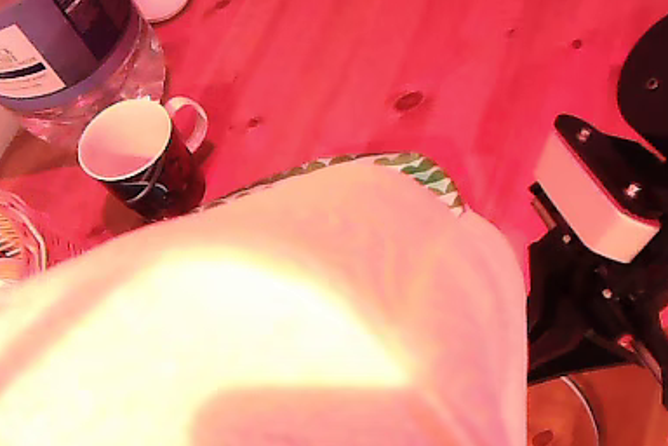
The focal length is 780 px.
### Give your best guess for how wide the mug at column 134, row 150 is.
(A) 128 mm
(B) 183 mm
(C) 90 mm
C

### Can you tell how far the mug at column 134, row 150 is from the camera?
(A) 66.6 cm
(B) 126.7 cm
A

